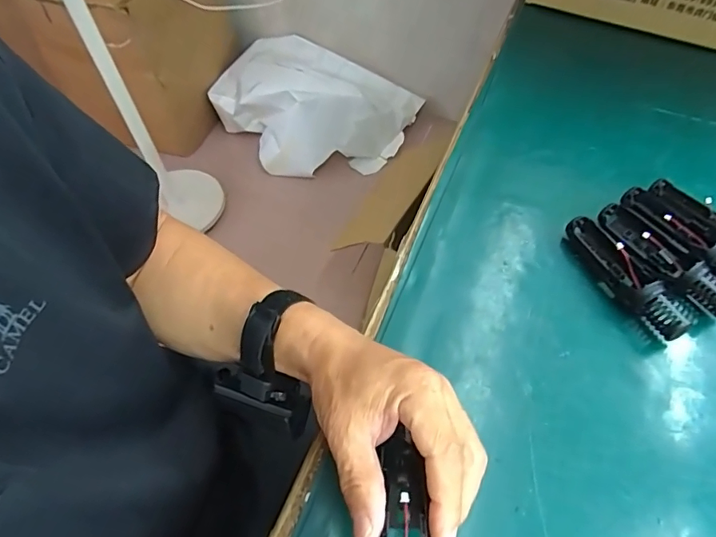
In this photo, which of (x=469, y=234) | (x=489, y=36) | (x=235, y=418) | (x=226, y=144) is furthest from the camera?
(x=226, y=144)

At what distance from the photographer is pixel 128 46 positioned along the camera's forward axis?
4.366 ft

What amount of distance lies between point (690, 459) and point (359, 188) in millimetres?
1304

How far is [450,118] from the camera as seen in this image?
1689 millimetres

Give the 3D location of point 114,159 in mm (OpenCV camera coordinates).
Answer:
(-175, -78, 340)

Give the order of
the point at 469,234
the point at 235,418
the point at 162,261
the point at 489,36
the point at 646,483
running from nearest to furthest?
the point at 646,483 < the point at 162,261 < the point at 469,234 < the point at 235,418 < the point at 489,36

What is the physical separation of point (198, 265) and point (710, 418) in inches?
15.56

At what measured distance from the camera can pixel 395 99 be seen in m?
1.543

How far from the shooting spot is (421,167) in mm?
1459

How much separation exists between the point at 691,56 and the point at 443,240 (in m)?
0.455

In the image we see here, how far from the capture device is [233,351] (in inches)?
14.13

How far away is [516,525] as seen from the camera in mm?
302

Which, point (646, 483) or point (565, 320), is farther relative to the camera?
point (565, 320)

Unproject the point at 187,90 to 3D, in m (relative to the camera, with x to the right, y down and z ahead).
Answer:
(-0.576, -0.601, 1.598)

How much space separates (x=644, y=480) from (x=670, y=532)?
0.101ft

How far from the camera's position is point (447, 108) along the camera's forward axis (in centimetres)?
166.0

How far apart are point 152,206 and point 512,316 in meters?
0.299

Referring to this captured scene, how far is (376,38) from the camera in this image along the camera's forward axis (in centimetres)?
160.0

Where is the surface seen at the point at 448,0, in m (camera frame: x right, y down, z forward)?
(0.254, -0.750, 1.324)

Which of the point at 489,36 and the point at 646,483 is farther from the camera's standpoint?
the point at 489,36

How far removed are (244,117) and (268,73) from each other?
163mm

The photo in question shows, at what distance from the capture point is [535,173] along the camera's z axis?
19.03 inches

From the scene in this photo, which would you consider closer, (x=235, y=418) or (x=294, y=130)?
(x=235, y=418)
